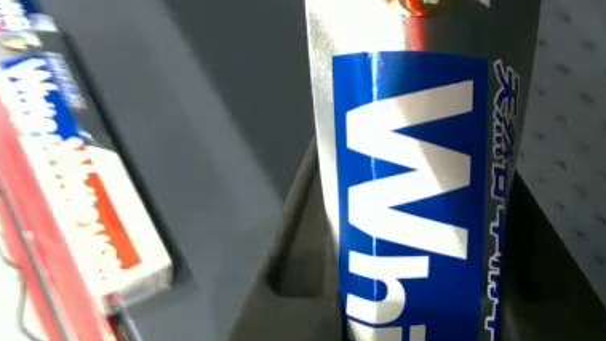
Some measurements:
For this image, determine the depth of the surface at 123,298. Give it in mm. Return JSON. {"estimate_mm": 333}
Less than 500 millimetres between the lens and the surface at 550,152? Return JSON. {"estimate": true}
In three-dimensional space, how far apart are the surface at 159,200 and the surface at 550,152 in mm? Return JSON. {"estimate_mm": 307}
Which lies at a shorter distance from the camera: the surface at 154,280 or the surface at 18,151? Return JSON. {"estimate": "surface at 154,280"}
Could you work out the distance between the surface at 123,298 and the surface at 595,181 in mm? Return JSON. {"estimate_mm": 343}
